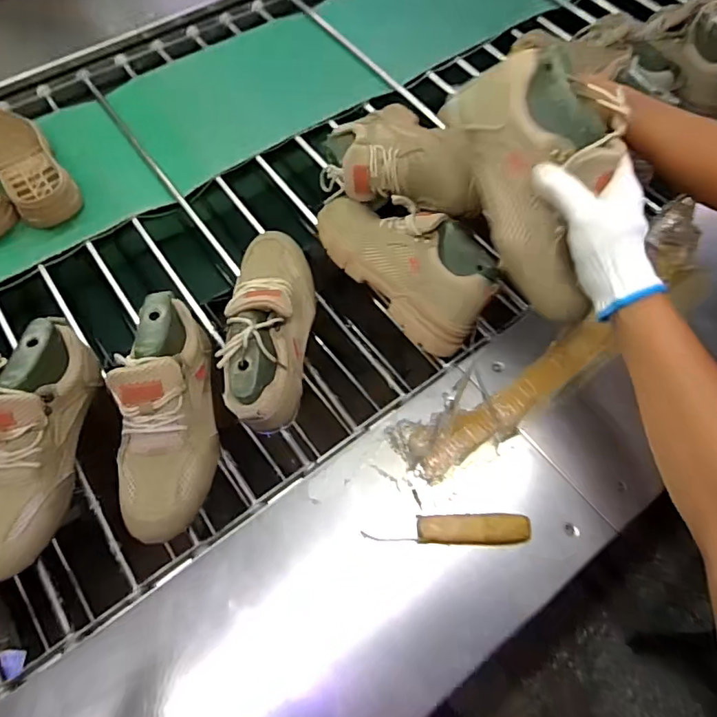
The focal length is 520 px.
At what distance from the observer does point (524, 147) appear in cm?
48.0

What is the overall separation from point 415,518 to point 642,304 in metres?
0.29

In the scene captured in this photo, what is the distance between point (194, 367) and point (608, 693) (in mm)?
1122

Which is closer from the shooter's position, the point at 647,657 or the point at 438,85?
the point at 438,85

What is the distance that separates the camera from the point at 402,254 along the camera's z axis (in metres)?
0.65

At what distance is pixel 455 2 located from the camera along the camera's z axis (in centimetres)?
103.7

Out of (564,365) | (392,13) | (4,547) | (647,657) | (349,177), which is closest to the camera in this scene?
(4,547)

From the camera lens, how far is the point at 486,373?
613mm

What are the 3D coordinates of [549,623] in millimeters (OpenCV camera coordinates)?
(421, 585, 1156)

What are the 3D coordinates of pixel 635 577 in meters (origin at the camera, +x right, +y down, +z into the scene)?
(0.653, 0.517, 1.236)

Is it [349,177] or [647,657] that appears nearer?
[349,177]

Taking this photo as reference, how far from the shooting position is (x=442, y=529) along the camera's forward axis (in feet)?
1.71

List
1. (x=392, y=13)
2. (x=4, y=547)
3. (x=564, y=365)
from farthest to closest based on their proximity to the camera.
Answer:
(x=392, y=13) → (x=564, y=365) → (x=4, y=547)

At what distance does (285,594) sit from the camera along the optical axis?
50.3 cm

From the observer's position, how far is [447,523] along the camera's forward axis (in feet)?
1.72

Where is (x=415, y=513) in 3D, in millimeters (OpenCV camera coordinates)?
(58, 158, 534)

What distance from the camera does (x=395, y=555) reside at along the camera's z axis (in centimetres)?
51.4

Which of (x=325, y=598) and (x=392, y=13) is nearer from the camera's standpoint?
(x=325, y=598)

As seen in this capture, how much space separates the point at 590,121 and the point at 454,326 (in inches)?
10.21

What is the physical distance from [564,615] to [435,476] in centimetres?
83.9

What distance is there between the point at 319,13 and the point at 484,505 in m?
0.95

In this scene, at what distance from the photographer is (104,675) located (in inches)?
18.46

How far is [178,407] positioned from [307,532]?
0.18 m
